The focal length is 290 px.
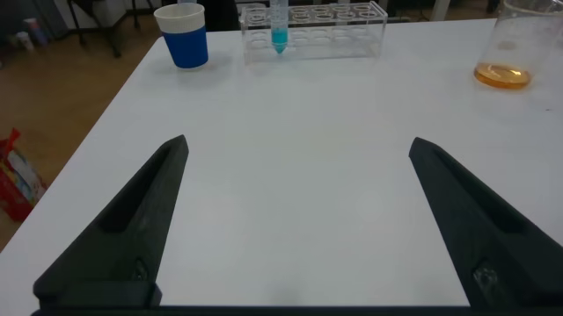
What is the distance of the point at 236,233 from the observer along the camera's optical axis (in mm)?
258

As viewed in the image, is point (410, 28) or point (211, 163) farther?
point (410, 28)

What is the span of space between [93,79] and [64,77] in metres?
0.234

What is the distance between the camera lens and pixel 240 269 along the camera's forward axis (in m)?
0.234

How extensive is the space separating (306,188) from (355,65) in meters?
0.291

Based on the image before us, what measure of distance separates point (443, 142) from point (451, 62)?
22.9 cm

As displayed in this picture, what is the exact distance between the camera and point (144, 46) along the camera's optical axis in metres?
2.422

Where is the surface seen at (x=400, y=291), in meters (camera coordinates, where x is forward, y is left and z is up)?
(0.216, -0.095, -0.104)

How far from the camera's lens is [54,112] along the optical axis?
5.644 ft

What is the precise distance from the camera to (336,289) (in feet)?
0.720

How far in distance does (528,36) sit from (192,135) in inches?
17.44

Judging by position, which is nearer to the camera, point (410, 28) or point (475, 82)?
point (475, 82)

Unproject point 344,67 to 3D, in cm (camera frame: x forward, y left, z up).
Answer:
(48.2, -11.5, 15.3)

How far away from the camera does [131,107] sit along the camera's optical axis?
41.1 cm

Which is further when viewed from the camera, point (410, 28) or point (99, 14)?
point (99, 14)

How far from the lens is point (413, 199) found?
27.7 cm

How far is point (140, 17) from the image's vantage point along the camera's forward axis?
3030mm
